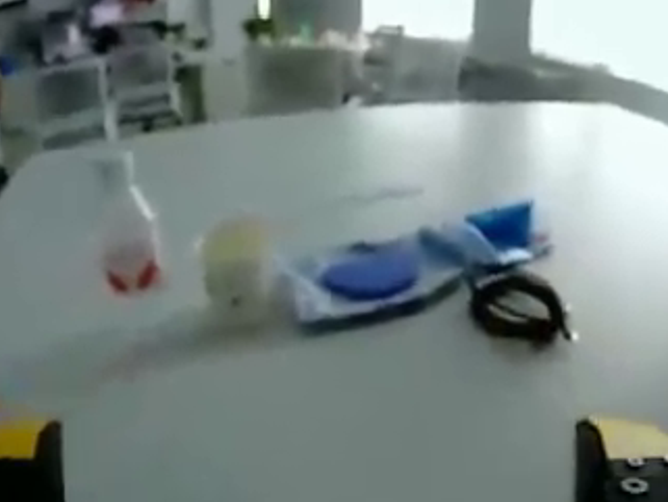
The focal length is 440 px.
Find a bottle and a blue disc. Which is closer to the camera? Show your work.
Bottle: at (127, 234), depth ≈ 33.2 cm
Blue disc: at (369, 275), depth ≈ 46.5 cm
Comparison: 33.2 < 46.5
Closer to the camera: bottle
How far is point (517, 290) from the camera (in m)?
0.441
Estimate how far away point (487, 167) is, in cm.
81.8
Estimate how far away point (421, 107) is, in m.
1.304
